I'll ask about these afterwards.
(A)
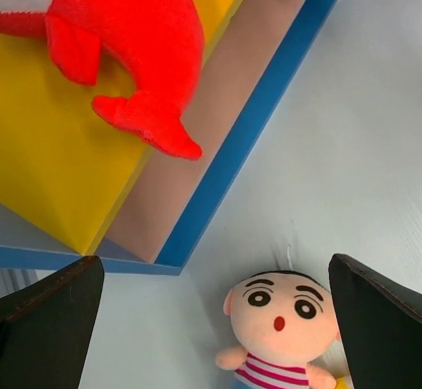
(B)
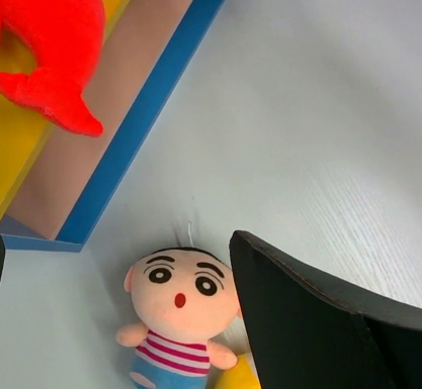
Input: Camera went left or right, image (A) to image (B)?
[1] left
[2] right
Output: 2
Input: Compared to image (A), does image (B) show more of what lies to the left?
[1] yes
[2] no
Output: 2
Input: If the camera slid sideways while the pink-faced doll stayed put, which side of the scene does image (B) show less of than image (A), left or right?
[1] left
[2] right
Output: 1
